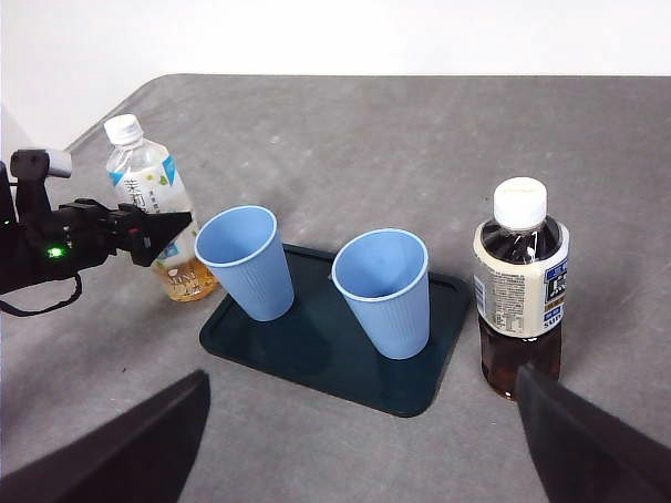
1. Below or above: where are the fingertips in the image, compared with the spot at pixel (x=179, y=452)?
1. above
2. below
1
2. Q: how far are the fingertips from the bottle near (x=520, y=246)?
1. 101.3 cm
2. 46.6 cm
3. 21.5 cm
3
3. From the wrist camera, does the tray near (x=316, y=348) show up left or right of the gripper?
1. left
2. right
1
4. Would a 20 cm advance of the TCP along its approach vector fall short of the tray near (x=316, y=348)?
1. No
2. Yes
2
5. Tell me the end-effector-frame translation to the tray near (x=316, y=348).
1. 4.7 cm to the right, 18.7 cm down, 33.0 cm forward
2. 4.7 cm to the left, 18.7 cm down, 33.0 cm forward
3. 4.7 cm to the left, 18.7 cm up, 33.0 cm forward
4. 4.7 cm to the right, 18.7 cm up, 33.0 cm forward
2
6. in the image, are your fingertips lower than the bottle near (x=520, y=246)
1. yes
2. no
1
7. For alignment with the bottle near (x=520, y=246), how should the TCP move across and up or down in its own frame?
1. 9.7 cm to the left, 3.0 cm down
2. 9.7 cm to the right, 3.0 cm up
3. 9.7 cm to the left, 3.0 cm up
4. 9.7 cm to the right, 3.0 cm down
4
